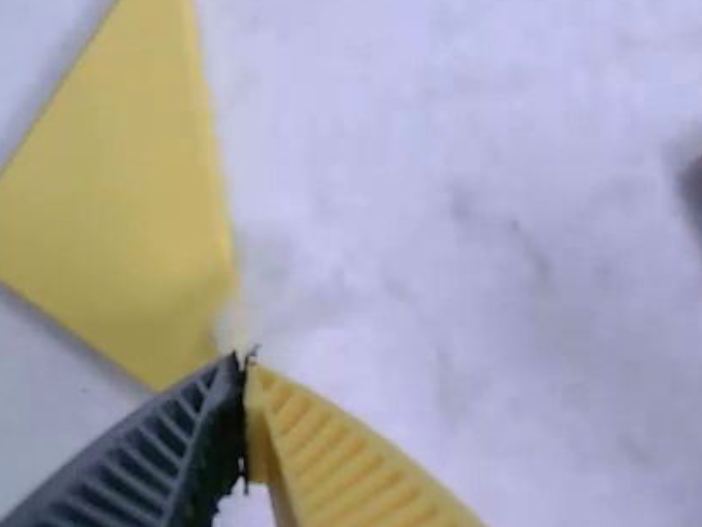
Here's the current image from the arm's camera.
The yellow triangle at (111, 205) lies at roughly 134 millimeters from the camera.
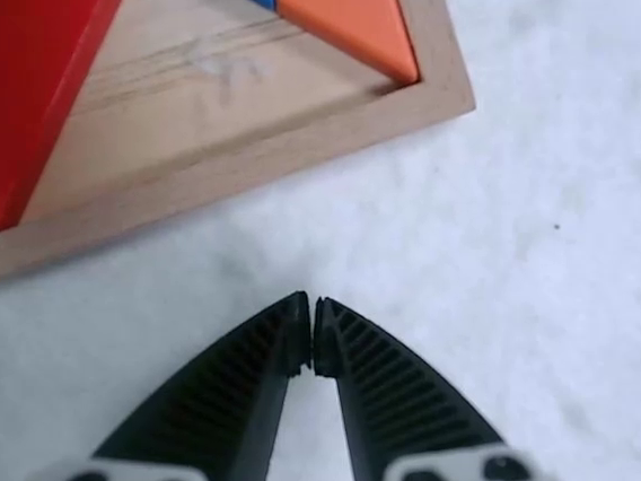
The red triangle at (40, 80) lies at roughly 134 millimeters from the camera.
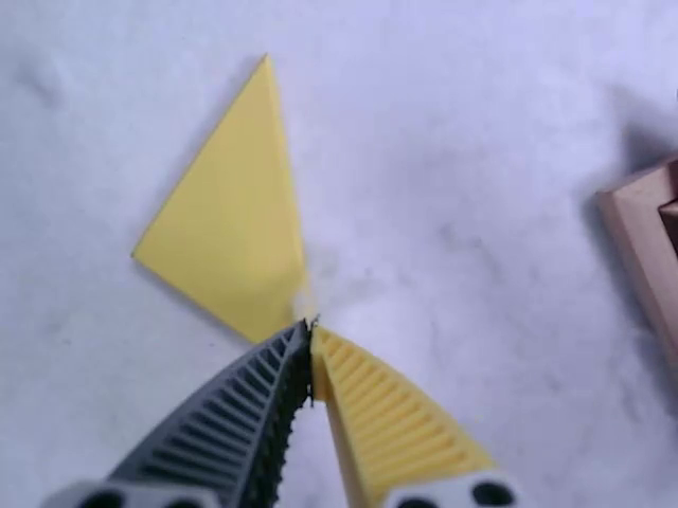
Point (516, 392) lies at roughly 151 millimeters from the camera.
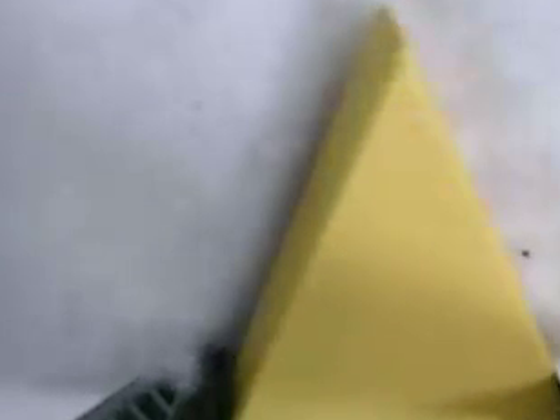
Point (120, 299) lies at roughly 107 millimeters from the camera.
